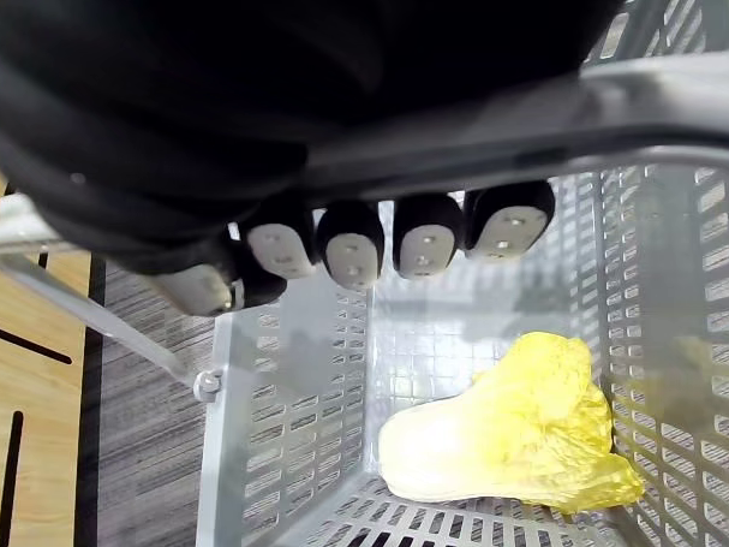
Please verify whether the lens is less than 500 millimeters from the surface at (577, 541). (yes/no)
Yes.
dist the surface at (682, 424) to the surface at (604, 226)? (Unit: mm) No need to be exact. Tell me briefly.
Close to 148 millimeters.
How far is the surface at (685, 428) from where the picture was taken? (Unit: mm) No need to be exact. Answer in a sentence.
I'd say 172 millimeters.
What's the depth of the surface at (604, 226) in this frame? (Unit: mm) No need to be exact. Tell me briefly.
Roughly 276 millimeters from the viewpoint.
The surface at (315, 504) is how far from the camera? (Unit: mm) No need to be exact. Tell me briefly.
Depth: 250 millimeters.
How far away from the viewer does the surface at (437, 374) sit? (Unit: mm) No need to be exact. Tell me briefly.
Close to 330 millimeters.
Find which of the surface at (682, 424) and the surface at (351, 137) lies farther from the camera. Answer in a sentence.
I'd go with the surface at (682, 424).
